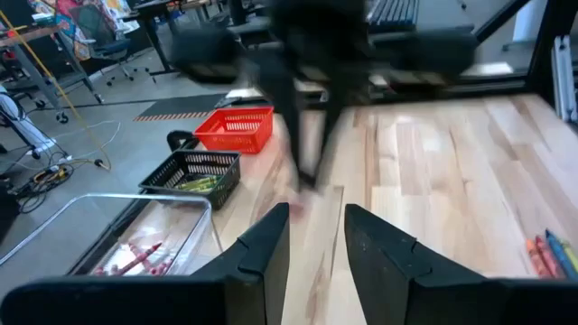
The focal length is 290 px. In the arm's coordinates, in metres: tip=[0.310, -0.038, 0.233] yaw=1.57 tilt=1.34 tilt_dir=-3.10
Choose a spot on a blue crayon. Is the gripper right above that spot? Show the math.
Blue crayon: at (556, 247)
Where the gripper would land: below the picture
Error right in the picture ≈ 0.251 m
Error up in the picture ≈ 0.136 m
Picture right, in the arm's axes = (cos(yaw), sin(yaw)) = (cos(1.57), sin(1.57)) = (0.001, 1.000)
Picture up, in the arm's axes = (-sin(yaw), cos(yaw)) = (-1.000, 0.001)
Move = error right × picture right + error up × picture up = 0.251 × (0.001, 1.000) + 0.136 × (-1.000, 0.001) = (-0.136, 0.251) m
Target = tip + move = (0.310, -0.038) + (-0.136, 0.251) = (0.174, 0.213) m
Length of the move = √((-0.136)² + 0.251²) = 0.285 m
Lined up (within 0.02 m)? 0.285 ≥ 0.02, so no
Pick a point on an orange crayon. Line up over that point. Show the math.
Orange crayon: at (540, 267)
Where the gripper would land: below the picture
Error right in the picture ≈ 0.223 m
Error up in the picture ≈ 0.117 m
Picture right, in the arm's axes = (cos(yaw), sin(yaw)) = (cos(1.57), sin(1.57)) = (0.001, 1.000)
Picture up, in the arm's axes = (-sin(yaw), cos(yaw)) = (-1.000, 0.001)
Move = error right × picture right + error up × picture up = 0.223 × (0.001, 1.000) + 0.117 × (-1.000, 0.001) = (-0.117, 0.223) m
Target = tip + move = (0.310, -0.038) + (-0.117, 0.223) = (0.193, 0.185) m
Length of the move = √((-0.117)² + 0.223²) = 0.252 m
Lined up before the move (within 0.02 m)? 0.252 ≥ 0.02, so no
